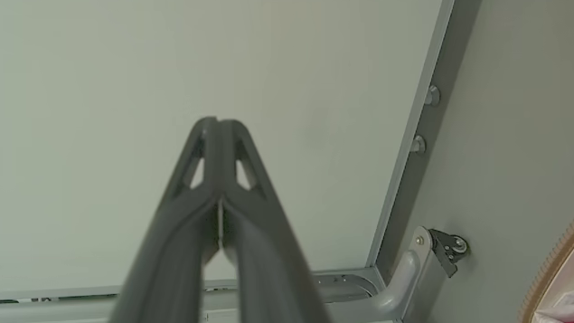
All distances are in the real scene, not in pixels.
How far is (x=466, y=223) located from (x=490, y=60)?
279 millimetres

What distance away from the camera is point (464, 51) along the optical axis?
2.584 ft

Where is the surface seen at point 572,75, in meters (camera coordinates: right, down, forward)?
(0.352, -0.109, 0.604)

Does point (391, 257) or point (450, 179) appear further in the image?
point (391, 257)

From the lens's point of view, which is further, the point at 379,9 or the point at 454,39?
the point at 454,39

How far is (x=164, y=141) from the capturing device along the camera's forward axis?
735mm

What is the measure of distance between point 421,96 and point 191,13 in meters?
0.42

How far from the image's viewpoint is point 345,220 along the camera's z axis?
37.36 inches

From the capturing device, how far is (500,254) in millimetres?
767

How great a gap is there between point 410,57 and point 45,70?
57.8cm

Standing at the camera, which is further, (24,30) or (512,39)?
(512,39)

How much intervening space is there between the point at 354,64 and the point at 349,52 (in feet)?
0.08

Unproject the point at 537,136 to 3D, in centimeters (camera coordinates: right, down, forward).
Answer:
(33.8, -3.8, 67.0)

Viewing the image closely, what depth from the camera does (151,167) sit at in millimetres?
758

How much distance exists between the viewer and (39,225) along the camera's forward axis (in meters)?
0.77

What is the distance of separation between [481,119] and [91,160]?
642 millimetres

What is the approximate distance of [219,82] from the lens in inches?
27.34

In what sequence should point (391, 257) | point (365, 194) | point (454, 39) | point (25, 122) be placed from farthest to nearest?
point (391, 257) > point (365, 194) > point (454, 39) > point (25, 122)

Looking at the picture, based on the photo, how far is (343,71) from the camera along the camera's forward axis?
0.74m

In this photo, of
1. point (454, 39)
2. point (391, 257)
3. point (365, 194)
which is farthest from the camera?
point (391, 257)

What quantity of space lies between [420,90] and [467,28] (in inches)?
4.97

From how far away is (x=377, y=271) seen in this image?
1049 mm

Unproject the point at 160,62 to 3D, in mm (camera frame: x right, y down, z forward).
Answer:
(-191, -149, 649)
